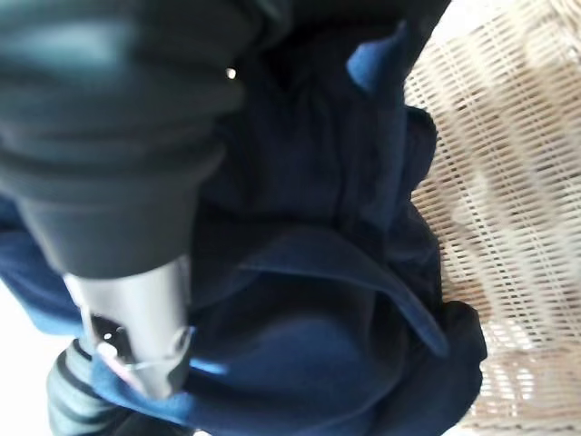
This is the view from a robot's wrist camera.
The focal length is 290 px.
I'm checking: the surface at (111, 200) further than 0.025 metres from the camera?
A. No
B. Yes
B.
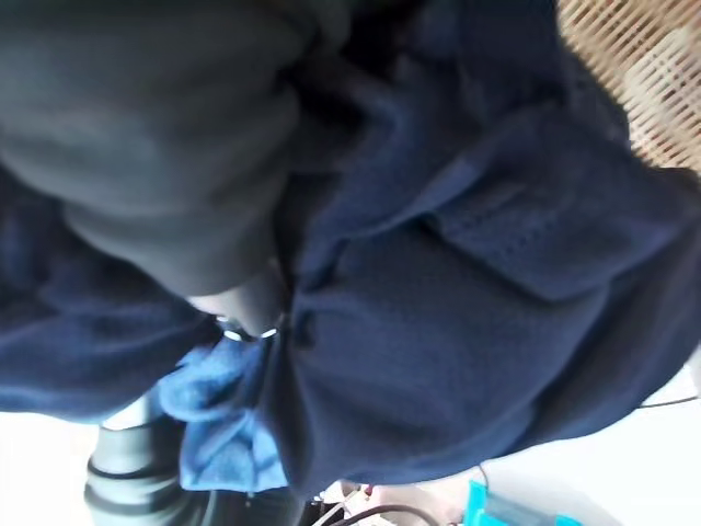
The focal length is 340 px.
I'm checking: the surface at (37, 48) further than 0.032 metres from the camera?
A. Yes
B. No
A.
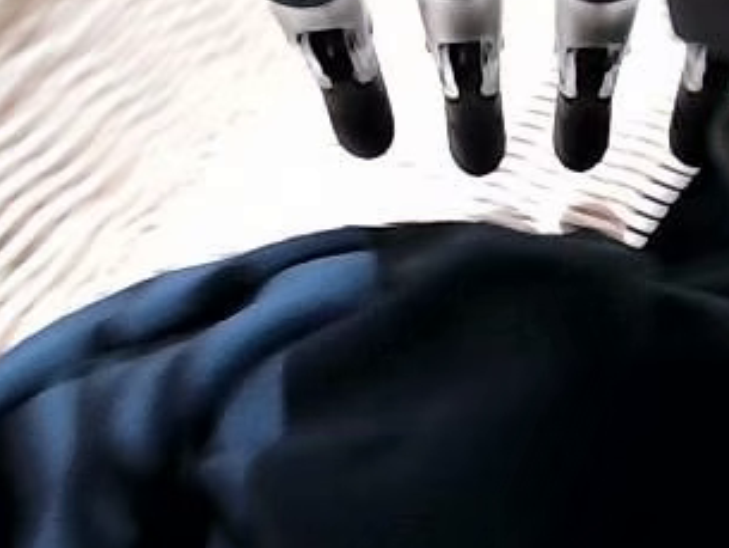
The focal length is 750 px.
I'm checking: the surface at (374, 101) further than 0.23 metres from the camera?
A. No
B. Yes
A.
